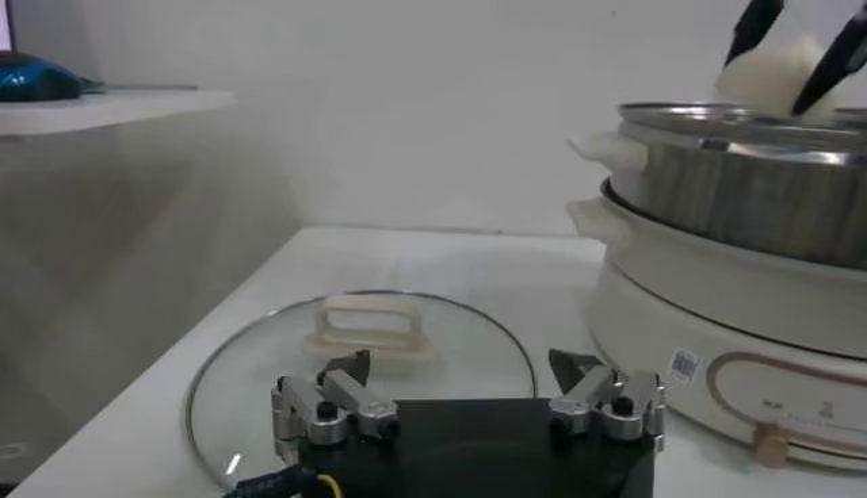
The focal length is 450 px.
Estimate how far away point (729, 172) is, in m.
0.267
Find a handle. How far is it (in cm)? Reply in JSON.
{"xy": [606, 148], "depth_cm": 33.8}
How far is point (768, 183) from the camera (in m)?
0.253
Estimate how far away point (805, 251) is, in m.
0.251
